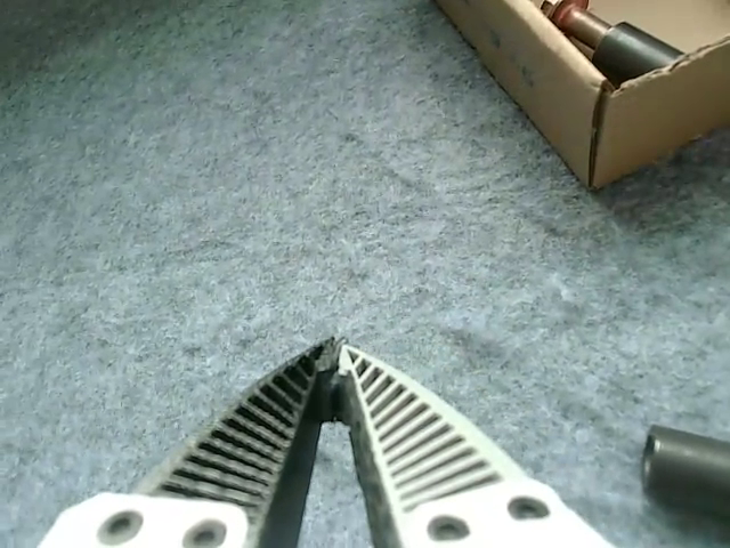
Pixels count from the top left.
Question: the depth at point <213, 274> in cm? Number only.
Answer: 22.3

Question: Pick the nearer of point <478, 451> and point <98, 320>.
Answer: point <478, 451>

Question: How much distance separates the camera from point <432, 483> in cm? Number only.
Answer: 8.2

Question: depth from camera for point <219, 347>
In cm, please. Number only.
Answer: 20.6

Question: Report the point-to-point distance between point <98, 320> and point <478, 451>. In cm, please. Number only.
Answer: 20.3

